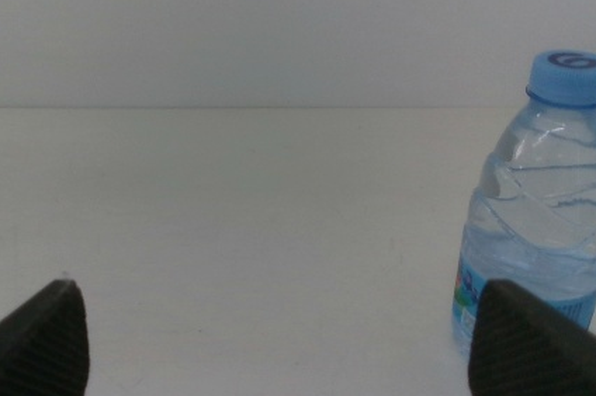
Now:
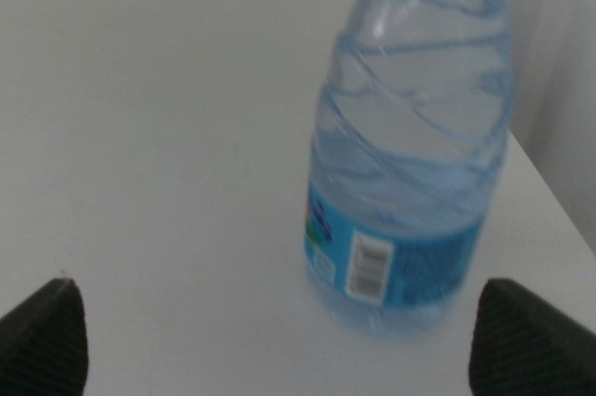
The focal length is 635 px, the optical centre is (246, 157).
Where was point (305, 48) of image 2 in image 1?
[447, 170]
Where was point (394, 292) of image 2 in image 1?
hidden
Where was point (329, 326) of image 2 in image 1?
hidden
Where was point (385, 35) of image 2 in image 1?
[523, 157]
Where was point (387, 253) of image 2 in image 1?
hidden
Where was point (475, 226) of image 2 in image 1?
[591, 297]
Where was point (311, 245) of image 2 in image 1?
[459, 308]
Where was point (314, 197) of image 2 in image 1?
[464, 270]
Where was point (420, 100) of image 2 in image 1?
[549, 199]
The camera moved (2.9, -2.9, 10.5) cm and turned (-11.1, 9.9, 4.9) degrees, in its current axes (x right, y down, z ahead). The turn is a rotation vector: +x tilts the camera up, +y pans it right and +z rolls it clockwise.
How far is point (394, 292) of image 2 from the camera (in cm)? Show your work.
Match in image 1: hidden, so can't triangulate
Estimated depth ≈ 22.5 cm
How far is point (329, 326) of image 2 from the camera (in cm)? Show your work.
Match in image 1: hidden, so can't triangulate
Estimated depth ≈ 25.6 cm
